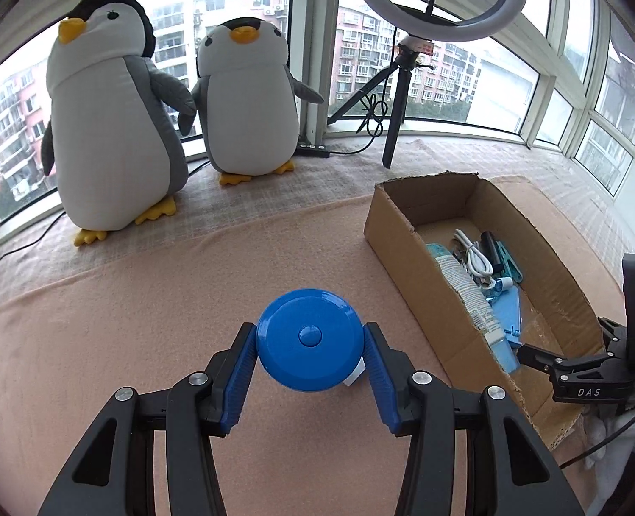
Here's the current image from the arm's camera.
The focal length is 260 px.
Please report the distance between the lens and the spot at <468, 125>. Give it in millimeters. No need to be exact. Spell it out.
Five hundred seventy-one millimetres.
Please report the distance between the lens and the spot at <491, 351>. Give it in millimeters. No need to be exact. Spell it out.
One hundred twenty-two millimetres.
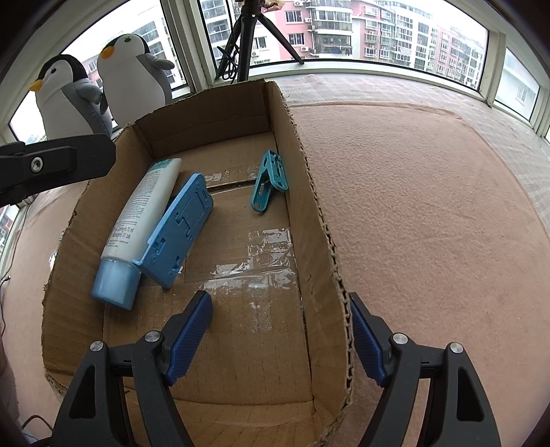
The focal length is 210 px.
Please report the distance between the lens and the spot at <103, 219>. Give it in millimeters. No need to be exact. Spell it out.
One hundred forty millimetres.
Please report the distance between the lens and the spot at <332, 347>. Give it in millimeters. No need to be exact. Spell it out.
Sixty-seven millimetres.
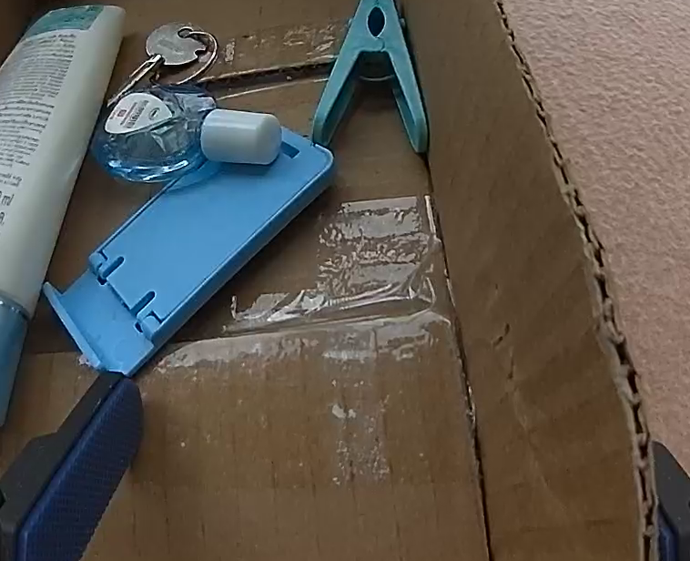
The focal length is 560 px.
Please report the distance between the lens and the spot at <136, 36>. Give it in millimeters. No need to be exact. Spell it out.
One hundred eighty millimetres.
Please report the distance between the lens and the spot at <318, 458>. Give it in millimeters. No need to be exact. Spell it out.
One hundred fourteen millimetres.
